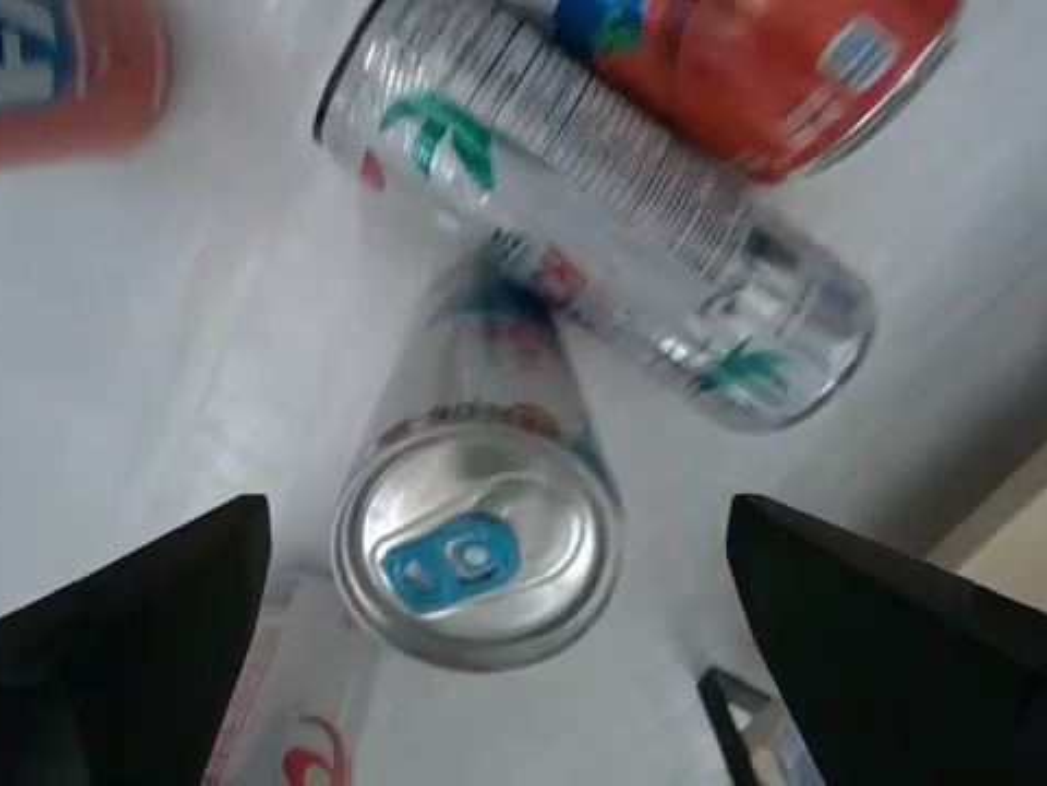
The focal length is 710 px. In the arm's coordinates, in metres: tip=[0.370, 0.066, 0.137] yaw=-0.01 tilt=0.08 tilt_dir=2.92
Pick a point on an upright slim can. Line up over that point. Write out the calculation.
Upright slim can: pixel (474, 544)
Going straight down, the gripper lands at: (492, 481)
Offset right in the image ~ -0.003 m
Offset up in the image ~ -0.012 m
Image right, in the arm's axes = (cos(yaw), sin(yaw)) = (cos(-0.01), sin(-0.01)) = (1.000, -0.010)
Image up, in the arm's axes = (-sin(yaw), cos(yaw)) = (0.010, 1.000)
Move = offset right * image right + offset up * image up = -0.003 * (1.000, -0.010) + (-0.012) * (0.010, 1.000) = (-0.003, -0.012) m
New position = tip + move = (0.370, 0.066) + (-0.003, -0.012) = (0.367, 0.054) m
Length of the move = sqrt((-0.003)**2 + (-0.012)**2) = 0.012 m
Already lined up (within 0.02 m)? 0.012 < 0.02, so yes
